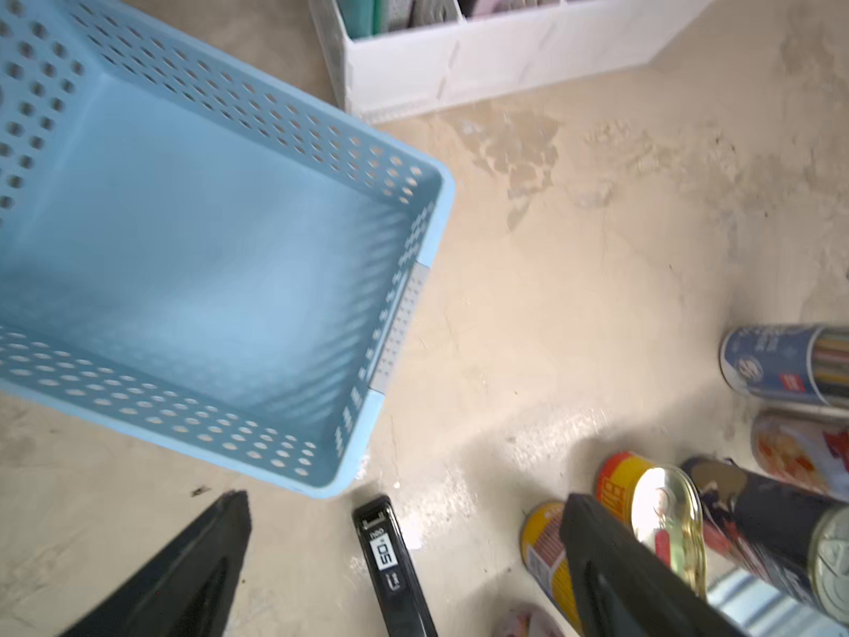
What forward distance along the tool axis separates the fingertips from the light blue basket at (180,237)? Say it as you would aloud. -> twenty-one centimetres
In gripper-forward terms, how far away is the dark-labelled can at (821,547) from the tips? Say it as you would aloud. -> eight centimetres
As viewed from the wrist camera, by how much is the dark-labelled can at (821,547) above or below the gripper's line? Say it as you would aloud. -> down fifteen centimetres
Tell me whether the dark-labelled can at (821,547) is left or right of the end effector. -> right
